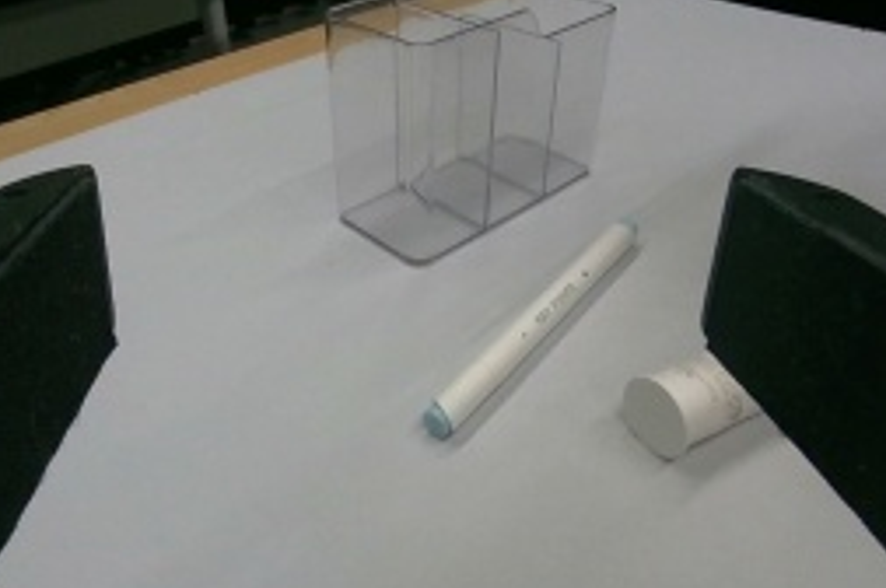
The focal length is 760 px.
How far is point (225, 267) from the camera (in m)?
0.346
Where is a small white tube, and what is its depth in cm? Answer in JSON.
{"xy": [688, 404], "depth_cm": 23.2}
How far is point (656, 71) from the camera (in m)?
0.504
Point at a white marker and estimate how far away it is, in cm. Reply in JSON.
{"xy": [495, 365], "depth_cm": 26.9}
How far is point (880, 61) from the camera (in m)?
0.500
